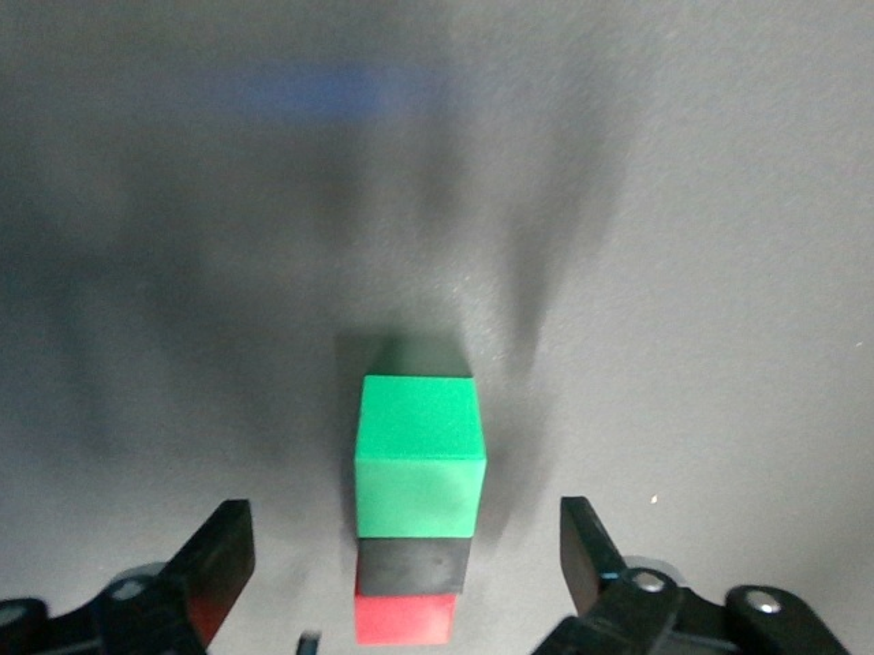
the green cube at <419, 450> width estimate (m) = 0.033
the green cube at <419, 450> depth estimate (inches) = 5.3
